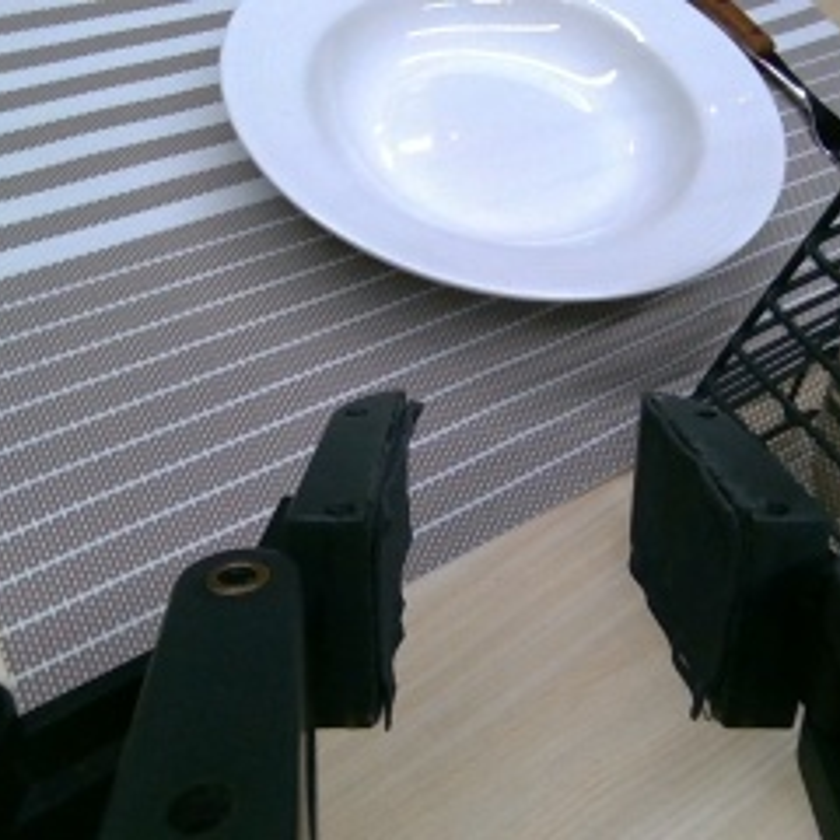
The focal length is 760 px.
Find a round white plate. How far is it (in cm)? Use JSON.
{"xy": [530, 145], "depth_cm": 30.4}
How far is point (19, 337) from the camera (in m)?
0.236
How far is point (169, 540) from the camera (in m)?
0.211
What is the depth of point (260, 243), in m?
0.269
